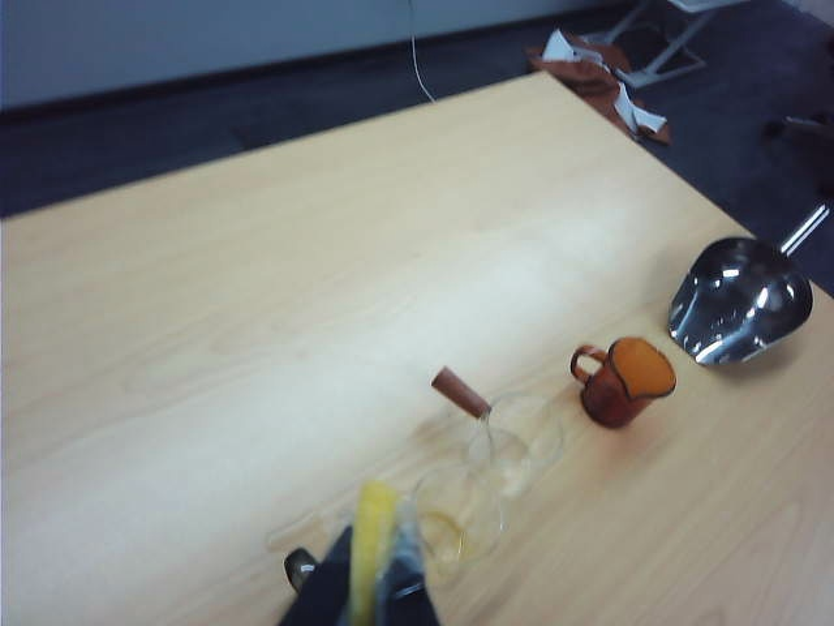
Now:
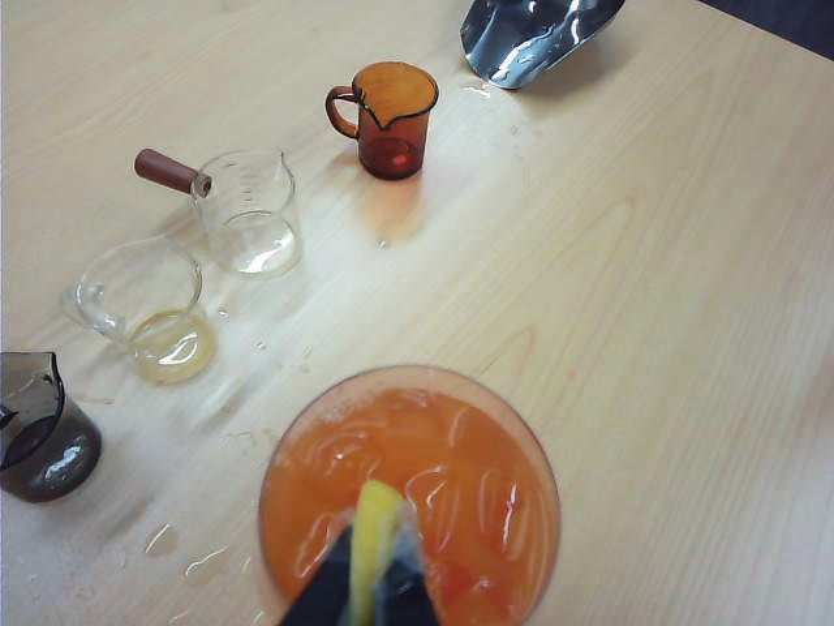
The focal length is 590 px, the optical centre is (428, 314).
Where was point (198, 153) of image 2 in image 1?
[455, 360]
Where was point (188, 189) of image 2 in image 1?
[474, 414]
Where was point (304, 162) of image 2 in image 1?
[534, 390]
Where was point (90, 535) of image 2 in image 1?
out of view
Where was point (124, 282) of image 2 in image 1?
[397, 471]
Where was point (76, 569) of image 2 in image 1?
out of view
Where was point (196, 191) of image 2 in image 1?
[482, 419]
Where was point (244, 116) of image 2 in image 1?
[491, 334]
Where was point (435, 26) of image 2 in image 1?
[640, 286]
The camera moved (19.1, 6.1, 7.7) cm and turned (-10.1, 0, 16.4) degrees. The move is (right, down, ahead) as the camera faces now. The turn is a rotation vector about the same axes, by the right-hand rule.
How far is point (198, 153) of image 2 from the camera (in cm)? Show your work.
Match in image 1: (455, 360)
Lens distortion: small
With the camera's turn undone = (455, 360) rotated by (10.1, 0, -16.4) degrees = (452, 248)
Disparity in x = 452 - 198 = 254 px
Pixels from centre = 452 - 428 = 24 px
Depth = (focal length * move right - pixels from centre * move ahead) / disparity = (590 * 19.1 - 24 * 7.7) / 254 = (11269 - 184.8) / 254 = 11084.2 / 254 = 43.6 cm
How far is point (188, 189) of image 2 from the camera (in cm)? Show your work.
Match in image 1: (474, 414)
Lens distortion: small
With the camera's turn undone = (474, 414) rotated by (10.1, 0, -16.4) degrees = (485, 294)
Disparity in x = 485 - 188 = 297 px
Pixels from centre = 485 - 428 = 57 px
Depth = (focal length * move right - pixels from centre * move ahead) / disparity = (590 * 19.1 - 57 * 7.7) / 297 = (11269 - 438.9) / 297 = 10830.1 / 297 = 36.5 cm
